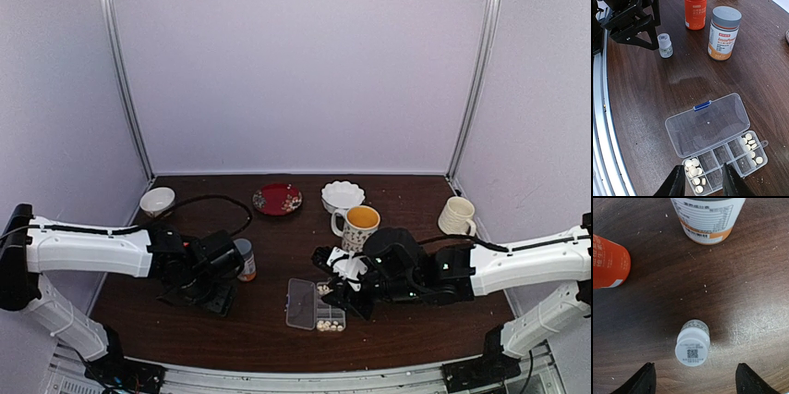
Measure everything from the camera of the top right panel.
**Question:** Along the viewing direction, how far away is the surface at x=675, y=128? [centimeters] Reply in plain English.
**Answer:** Around 23.0 centimetres.

**Question:** i need the depth for the surface at x=725, y=157
[centimeters] Reply in plain English.
**Answer:** I'd estimate 20.4 centimetres.

**Question:** Can you tell how far the surface at x=695, y=168 is from the camera? [centimeters] Reply in plain English.
**Answer:** 19.3 centimetres or so.

**Question:** Which of the two, the surface at x=761, y=184 or the surface at x=780, y=76, is further from the camera? Reply in plain English.
**Answer:** The surface at x=780, y=76 sits farther back.

**Question:** Report the depth value at the surface at x=776, y=100. [centimeters] Reply in plain English.
**Answer:** Looks like 24.6 centimetres.

**Question:** distance camera the surface at x=691, y=96
[centimeters] Reply in plain English.
**Answer:** Its depth is about 25.5 centimetres.

